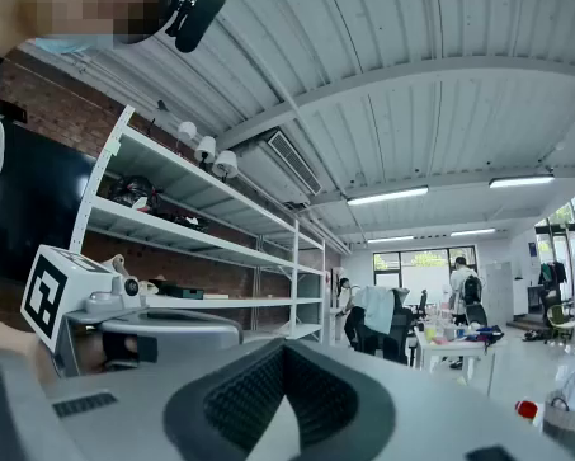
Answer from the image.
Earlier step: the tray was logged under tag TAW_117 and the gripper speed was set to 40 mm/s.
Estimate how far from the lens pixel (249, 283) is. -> It's 7.9 ft away.
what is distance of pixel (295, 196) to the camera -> Around 9.7 ft.
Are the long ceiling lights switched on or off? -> Switched on
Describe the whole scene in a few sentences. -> A wide-angle view shows a bright indoor workspace with a white ribbed ceiling, long tube lights and a brick wall on the left. Tall white shelves stand along that wall, with a white cube bearing a black square marker nearby. Further back, two people stand near chairs and a cluttered white table, with windows behind them.
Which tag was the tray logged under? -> The tray was logged under tag TAW_117.
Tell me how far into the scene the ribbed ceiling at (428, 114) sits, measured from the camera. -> The depth is 5.4 ft.
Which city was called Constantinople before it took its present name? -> Istanbul was formerly called Constantinople.
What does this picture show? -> It shows a workshop-like room with white shelving against a brick wall, a cluttered table and two people in the background, seen from low down through a wide-angle camera.
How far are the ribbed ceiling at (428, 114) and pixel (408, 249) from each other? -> roughly 14.9 ft
